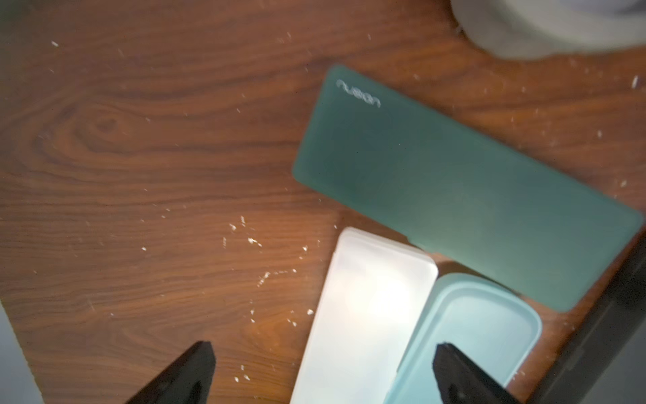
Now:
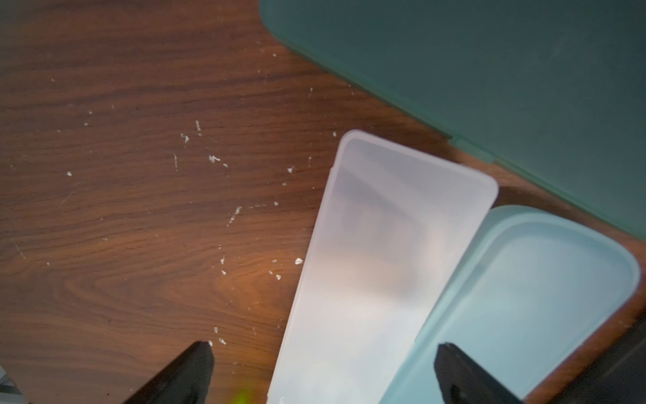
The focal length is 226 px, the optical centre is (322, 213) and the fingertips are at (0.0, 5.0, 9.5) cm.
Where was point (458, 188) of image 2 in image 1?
[413, 267]
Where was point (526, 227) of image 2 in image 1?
[463, 291]
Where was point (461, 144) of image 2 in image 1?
[413, 241]
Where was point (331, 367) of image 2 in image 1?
[335, 395]
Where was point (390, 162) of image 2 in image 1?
[371, 250]
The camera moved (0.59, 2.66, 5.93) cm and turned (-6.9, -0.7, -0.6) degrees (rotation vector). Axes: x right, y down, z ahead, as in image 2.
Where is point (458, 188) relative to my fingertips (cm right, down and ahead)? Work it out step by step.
Match in image 1: (413, 267)
Lens distortion: small, but non-square pixels can throw off triangulation
Depth by eye ≈ 9.8 cm
Right of the camera = (x − centre x) × depth ÷ focal length = (458 − 322) × 9.8 ÷ 226 = 5.9 cm
Down from the camera = (y − centre y) × depth ÷ focal length = (188 − 213) × 9.8 ÷ 226 = -1.1 cm
Offset = (right, down, depth) − fingertips = (5.9, -1.1, 9.8) − (0.0, 5.0, 9.5) = (5.9, -6.1, 0.3) cm
Between the fingers? no
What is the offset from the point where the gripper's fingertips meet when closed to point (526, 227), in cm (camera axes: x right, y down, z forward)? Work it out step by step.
Match in image 1: (463, 291)
Lens distortion: small
Corrected for the turn = (463, 291) rotated by (6.9, 0.7, 0.6) degrees = (461, 264)
Parallax in x = 461 − 526 = -65 px
Pixels from centre = 461 − 322 = 139 px
Depth = (focal length × move right − pixels from centre × move ahead) ÷ parallax = (226 × 0.59 − 139 × 5.93) ÷ (-65) = (133.34 − 824.27) ÷ (-65) = -690.93 ÷ (-65) = 10.6 cm
Right of the camera = (x − centre x) × depth ÷ focal length = (526 − 322) × 10.6 ÷ 226 = 9.6 cm
Down from the camera = (y − centre y) × depth ÷ focal length = (227 − 213) × 10.6 ÷ 226 = 0.7 cm
Offset = (right, down, depth) − fingertips = (9.6, 0.7, 10.6) − (0.0, 5.0, 9.5) = (9.6, -4.3, 1.1) cm
Between the fingers? no
